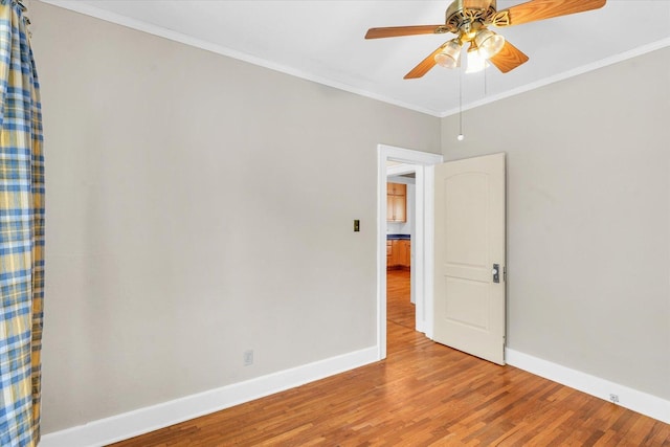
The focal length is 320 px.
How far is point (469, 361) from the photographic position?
3340 mm

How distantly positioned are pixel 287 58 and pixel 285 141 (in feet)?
2.19

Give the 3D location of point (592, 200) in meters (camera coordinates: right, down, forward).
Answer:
(2.16, -0.19, 2.73)

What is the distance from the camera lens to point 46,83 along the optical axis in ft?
6.37

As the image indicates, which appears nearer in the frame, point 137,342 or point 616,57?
point 137,342

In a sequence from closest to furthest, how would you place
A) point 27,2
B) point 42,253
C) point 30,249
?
point 30,249
point 42,253
point 27,2

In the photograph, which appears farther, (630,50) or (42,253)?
(630,50)

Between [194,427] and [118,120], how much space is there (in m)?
2.14

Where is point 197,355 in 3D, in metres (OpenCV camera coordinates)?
(-1.01, 0.97, 2.39)

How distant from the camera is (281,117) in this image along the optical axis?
2770 mm

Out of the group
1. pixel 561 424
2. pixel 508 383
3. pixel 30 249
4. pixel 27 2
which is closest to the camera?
pixel 30 249

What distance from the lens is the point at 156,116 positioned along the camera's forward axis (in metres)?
2.27

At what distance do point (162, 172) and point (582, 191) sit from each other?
338 cm

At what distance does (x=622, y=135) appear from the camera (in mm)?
2568

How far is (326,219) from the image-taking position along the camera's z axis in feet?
9.89

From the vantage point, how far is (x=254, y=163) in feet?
8.66

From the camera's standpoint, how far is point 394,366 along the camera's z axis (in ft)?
10.5

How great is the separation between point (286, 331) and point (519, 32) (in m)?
2.90

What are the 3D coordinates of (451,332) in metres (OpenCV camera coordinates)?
(1.32, 1.23, 3.68)

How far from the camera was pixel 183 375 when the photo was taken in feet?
7.67

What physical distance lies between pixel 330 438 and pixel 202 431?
0.87 metres

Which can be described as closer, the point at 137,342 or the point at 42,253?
the point at 42,253

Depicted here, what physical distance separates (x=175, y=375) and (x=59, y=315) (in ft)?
2.70
